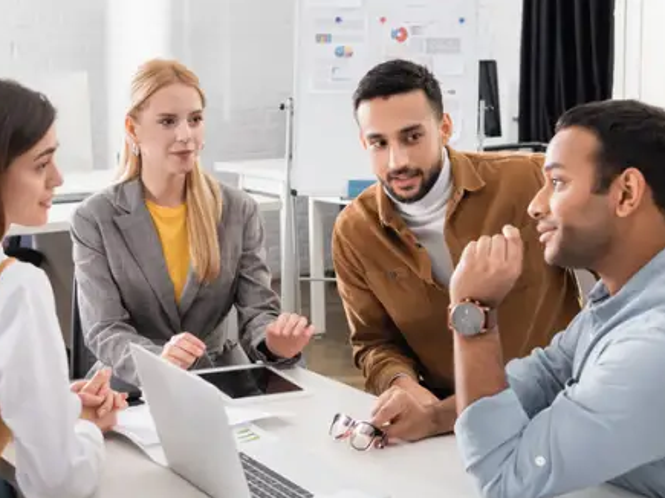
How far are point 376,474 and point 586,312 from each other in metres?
0.39

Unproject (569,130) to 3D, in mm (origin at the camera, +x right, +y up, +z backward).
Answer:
(330, 165, -1619)

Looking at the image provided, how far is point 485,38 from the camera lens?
6.13m

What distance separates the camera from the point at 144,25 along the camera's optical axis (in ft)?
19.7

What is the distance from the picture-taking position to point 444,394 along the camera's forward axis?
2367 mm

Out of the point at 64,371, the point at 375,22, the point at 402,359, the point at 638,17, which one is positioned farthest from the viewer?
the point at 638,17

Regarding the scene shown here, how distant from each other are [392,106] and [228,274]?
0.57 meters

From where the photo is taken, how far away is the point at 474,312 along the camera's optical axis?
5.30 ft

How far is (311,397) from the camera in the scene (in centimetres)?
205

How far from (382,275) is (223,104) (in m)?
4.10

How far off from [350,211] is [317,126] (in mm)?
2125

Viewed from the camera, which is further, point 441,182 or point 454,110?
point 454,110

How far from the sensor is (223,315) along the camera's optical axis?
263 centimetres

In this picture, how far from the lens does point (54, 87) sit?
16.4ft

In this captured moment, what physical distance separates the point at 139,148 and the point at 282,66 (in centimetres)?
395

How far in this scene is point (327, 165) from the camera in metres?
4.48

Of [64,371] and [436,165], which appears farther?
[436,165]

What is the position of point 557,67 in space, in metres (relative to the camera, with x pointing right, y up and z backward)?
(1.08, 0.87, -5.56)

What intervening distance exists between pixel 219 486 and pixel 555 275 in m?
1.08

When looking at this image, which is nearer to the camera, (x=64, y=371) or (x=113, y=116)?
(x=64, y=371)

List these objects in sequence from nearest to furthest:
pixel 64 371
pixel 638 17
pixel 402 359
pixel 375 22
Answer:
pixel 64 371, pixel 402 359, pixel 375 22, pixel 638 17

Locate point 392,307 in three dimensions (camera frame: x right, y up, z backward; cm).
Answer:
(12, -12, -232)

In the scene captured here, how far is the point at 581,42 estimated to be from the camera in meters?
5.45
